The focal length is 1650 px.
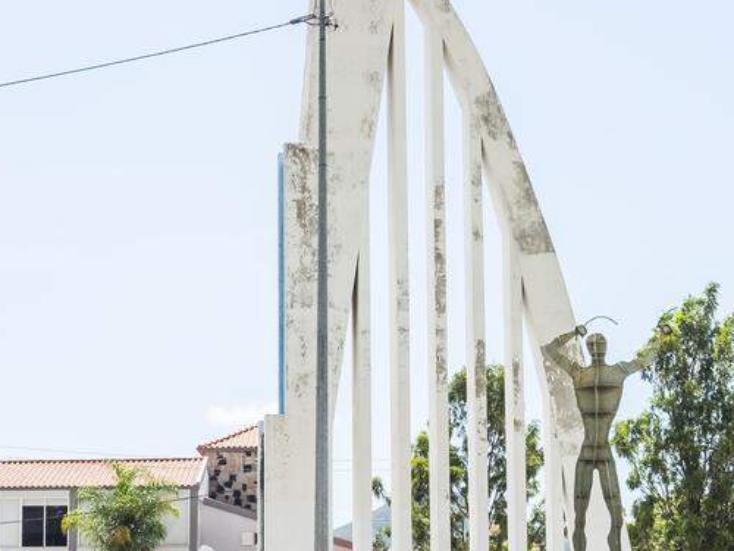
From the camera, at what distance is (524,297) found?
3254 cm

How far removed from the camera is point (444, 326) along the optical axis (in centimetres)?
2920

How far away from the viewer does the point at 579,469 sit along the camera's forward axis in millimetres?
26373

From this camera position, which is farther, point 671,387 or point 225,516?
point 225,516

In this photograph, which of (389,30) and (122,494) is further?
(122,494)

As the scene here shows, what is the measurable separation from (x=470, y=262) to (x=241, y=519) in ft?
120

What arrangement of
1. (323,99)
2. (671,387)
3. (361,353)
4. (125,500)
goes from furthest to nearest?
(125,500) → (671,387) → (361,353) → (323,99)

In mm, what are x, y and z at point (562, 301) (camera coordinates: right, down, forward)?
(3848, 520, 32391)

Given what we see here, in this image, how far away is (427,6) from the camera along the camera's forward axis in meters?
31.3

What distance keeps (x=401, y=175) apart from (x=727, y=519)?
1697 cm

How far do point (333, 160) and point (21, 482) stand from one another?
119ft

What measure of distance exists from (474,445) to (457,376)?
16790mm

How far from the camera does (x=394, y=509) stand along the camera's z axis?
28203mm

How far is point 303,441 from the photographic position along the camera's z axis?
91.5 ft

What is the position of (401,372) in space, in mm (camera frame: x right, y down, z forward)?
(590, 1657, 28166)

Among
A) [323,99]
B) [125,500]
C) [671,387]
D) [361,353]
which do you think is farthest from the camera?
[125,500]

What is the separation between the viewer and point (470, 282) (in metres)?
30.0

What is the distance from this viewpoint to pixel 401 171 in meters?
29.5

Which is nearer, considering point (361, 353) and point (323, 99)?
point (323, 99)

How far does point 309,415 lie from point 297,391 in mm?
448

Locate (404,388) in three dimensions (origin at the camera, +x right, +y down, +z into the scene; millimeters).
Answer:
(638, 1927, 28070)

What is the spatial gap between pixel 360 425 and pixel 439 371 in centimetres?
181

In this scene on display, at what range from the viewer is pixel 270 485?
91.1 ft
